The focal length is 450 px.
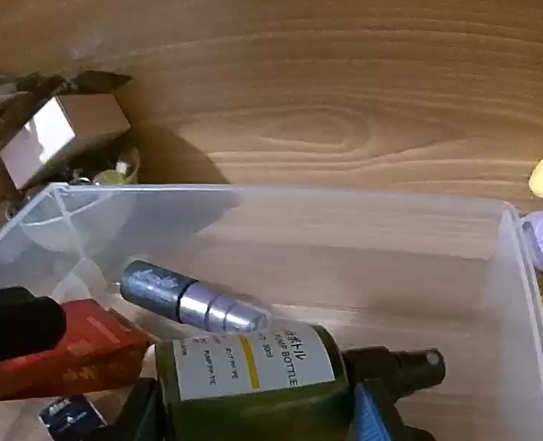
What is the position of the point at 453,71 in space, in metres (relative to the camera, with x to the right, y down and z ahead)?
(0.116, -0.098, 0.259)

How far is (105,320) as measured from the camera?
20.9 cm

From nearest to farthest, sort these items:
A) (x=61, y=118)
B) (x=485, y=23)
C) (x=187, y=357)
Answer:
(x=187, y=357)
(x=485, y=23)
(x=61, y=118)

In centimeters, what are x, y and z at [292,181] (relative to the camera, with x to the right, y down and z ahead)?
(1.6, -3.0, 33.3)

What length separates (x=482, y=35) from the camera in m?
0.240

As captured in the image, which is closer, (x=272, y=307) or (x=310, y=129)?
(x=272, y=307)

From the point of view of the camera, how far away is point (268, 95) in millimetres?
303

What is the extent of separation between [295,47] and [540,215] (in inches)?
7.15

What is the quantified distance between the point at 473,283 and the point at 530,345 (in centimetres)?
8.6

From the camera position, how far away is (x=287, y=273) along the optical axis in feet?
0.794

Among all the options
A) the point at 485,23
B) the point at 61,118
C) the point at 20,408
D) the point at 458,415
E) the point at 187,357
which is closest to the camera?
the point at 187,357

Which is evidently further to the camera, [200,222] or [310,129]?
[310,129]

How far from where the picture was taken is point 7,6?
0.299 metres

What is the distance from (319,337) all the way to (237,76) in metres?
0.226

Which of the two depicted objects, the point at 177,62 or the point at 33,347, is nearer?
the point at 33,347

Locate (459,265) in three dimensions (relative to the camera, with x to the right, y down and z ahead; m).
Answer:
(0.093, 0.020, 0.208)

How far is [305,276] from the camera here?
0.239m

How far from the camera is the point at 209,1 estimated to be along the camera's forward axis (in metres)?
0.273

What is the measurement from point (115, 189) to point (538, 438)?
0.227 meters

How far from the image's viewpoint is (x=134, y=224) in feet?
0.820

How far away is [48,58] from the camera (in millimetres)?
321

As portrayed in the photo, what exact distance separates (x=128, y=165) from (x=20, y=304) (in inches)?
7.16

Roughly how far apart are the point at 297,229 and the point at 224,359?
0.390 ft
